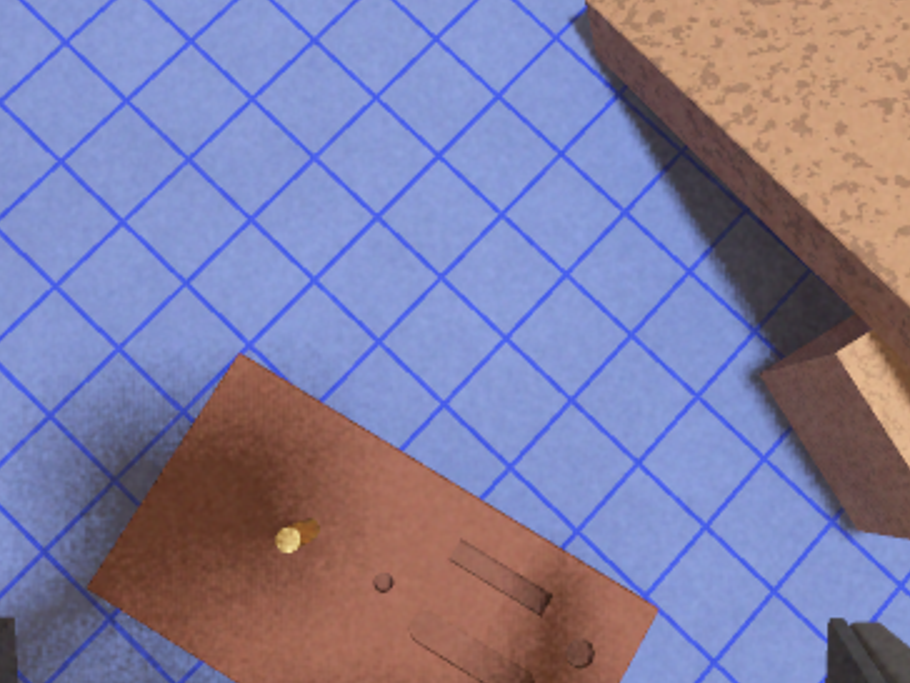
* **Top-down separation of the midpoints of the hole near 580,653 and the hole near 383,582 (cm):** 5
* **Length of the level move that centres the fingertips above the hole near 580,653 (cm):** 5
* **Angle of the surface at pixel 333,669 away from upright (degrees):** 90
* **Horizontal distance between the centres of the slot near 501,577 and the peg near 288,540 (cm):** 5
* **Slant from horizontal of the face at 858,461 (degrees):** 90
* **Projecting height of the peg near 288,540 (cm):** 4
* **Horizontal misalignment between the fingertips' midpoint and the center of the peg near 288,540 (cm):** 3
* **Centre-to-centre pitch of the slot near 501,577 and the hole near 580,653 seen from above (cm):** 3
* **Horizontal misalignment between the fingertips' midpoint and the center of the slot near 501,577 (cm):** 2
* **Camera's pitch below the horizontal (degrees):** 84
